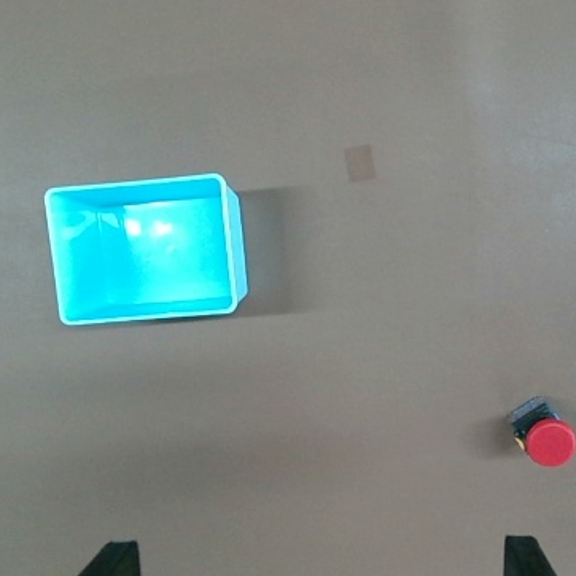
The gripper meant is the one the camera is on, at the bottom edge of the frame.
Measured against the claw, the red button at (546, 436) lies right.
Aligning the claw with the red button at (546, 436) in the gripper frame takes 15.0 cm to the right and 5.4 cm down.
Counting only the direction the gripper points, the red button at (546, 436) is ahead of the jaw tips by 30.6 cm.
